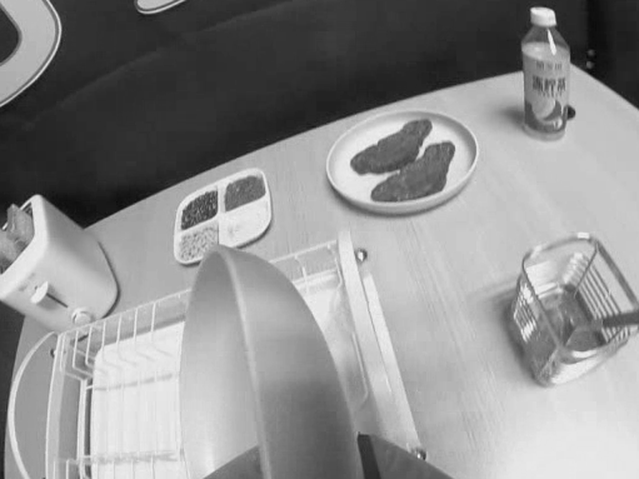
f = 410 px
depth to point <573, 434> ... 0.254 meters
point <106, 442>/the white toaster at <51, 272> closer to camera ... point <106, 442>
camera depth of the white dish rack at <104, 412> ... 0.411 meters
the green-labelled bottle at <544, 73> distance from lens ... 0.413 meters
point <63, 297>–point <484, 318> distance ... 0.515 meters
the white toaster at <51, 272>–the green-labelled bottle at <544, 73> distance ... 0.681 meters
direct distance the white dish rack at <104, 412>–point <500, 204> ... 0.564 meters
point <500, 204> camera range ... 0.457 meters
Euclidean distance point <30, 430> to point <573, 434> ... 0.685 meters
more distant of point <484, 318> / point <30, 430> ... point <30, 430>
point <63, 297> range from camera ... 0.470 meters
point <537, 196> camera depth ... 0.448 meters
